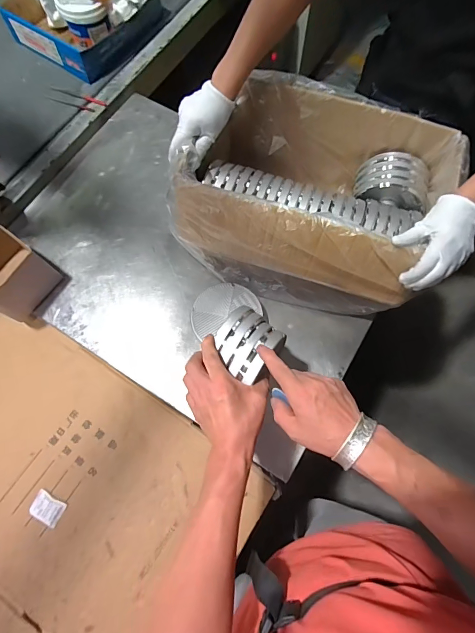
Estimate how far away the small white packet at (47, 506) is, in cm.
62.6
